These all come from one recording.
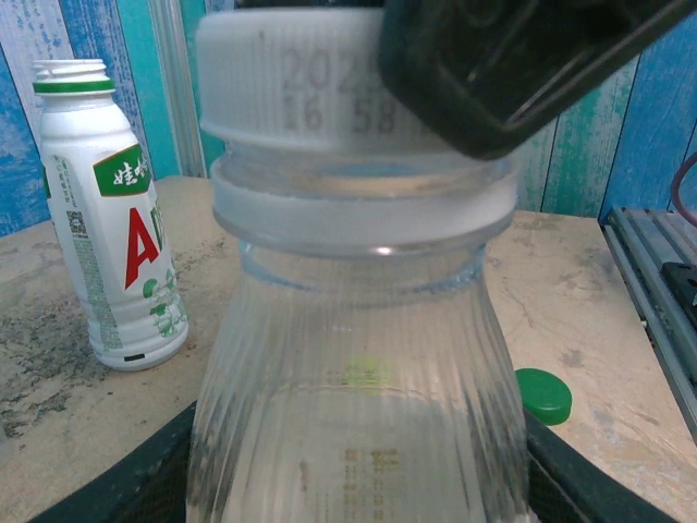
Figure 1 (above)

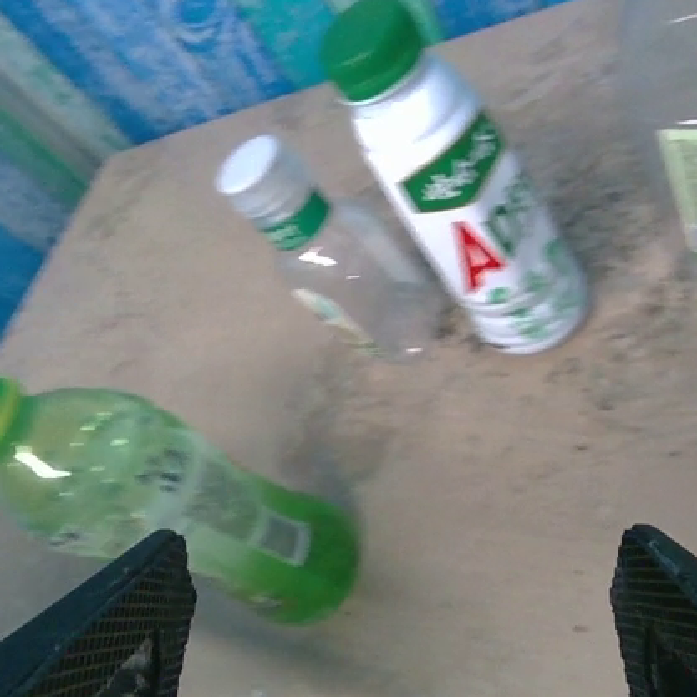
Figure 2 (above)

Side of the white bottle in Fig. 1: left.
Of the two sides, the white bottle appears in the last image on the right.
